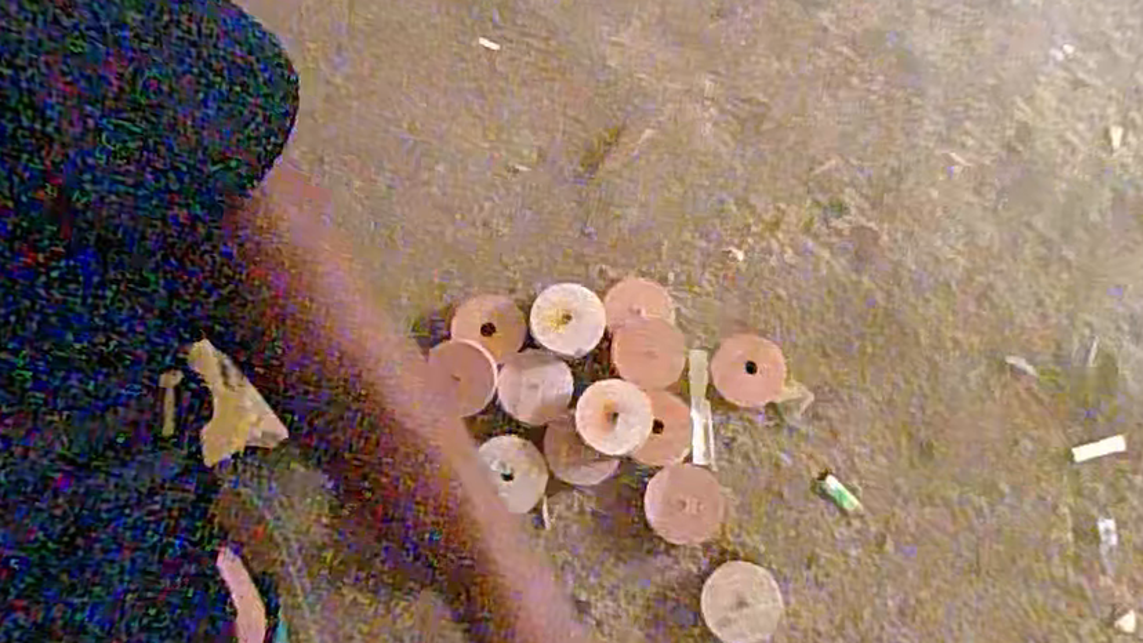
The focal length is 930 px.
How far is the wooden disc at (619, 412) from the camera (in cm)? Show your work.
Opposite edges: (573, 417), (654, 417)
Real size ≈ 5.5 cm
Apparent size = 654 - 573 = 81 px
Distance from the camera = focal length · real size / apparent size = 930 · 5.5 / 81 = 63.1 cm
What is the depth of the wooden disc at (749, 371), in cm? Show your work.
Opposite edges: (710, 371), (788, 371)
Real size ≈ 5.6 cm
Apparent size = 788 - 710 = 78 px
Distance from the camera = focal length · real size / apparent size = 930 · 5.6 / 78 = 66.8 cm
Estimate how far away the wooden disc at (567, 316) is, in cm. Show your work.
Opposite edges: (529, 320), (606, 320)
Real size ≈ 5.4 cm
Apparent size = 606 - 529 = 77 px
Distance from the camera = focal length · real size / apparent size = 930 · 5.4 / 77 = 65.2 cm
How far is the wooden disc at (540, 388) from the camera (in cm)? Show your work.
Opposite edges: (497, 387), (574, 387)
Real size ≈ 5.3 cm
Apparent size = 574 - 497 = 77 px
Distance from the camera = focal length · real size / apparent size = 930 · 5.3 / 77 = 64.0 cm
